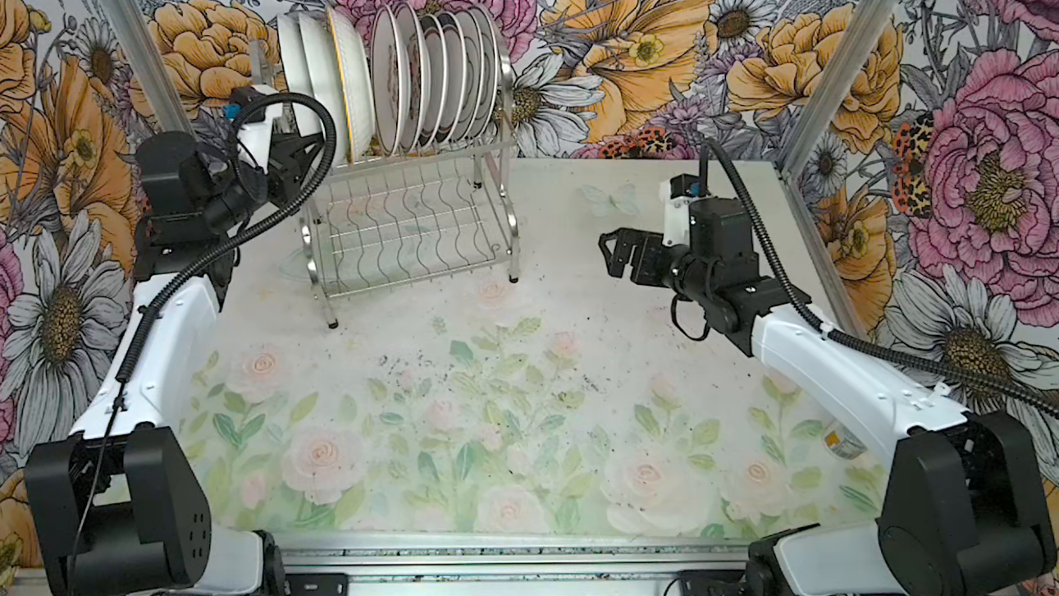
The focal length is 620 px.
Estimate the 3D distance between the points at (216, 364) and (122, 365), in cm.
50.3
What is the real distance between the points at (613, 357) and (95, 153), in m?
0.858
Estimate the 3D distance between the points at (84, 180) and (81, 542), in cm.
64.4
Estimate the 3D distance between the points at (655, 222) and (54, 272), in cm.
94.1
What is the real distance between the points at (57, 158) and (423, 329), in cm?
57.6
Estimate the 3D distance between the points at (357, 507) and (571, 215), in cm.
62.3
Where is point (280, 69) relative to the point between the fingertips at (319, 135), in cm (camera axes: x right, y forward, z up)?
-3.0, -6.2, 6.7
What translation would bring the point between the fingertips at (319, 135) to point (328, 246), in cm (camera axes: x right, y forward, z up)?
-5.9, 30.9, -14.9
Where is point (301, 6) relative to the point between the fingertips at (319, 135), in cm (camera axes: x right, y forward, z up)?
-8.8, 24.4, 24.4
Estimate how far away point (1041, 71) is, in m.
0.734
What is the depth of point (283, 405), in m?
0.921
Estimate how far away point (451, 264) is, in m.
1.026
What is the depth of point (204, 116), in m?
1.190
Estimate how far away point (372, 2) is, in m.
1.014
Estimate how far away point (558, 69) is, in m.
1.114
